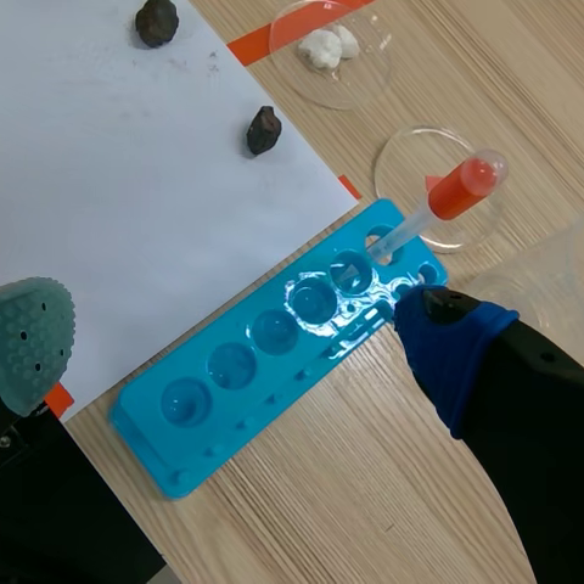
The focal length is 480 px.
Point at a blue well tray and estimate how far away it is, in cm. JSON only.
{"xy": [262, 391], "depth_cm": 18.9}
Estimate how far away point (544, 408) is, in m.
0.078
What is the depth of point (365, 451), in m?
0.266
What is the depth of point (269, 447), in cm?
25.4
